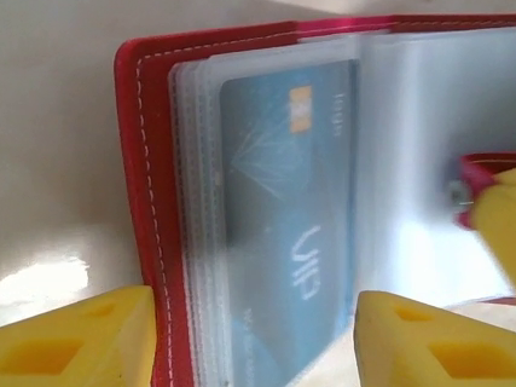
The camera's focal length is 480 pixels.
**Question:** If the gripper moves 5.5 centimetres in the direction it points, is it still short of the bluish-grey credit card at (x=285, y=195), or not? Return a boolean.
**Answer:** false

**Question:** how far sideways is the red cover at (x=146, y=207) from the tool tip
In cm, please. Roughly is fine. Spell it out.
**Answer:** two centimetres left

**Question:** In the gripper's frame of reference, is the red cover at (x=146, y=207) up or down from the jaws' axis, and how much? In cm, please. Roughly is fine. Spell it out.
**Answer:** two centimetres up

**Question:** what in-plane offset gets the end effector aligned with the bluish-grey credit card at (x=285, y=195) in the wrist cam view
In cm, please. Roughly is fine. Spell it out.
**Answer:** one centimetre right, one centimetre up

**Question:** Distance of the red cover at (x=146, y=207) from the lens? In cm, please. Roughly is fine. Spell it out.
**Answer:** nine centimetres

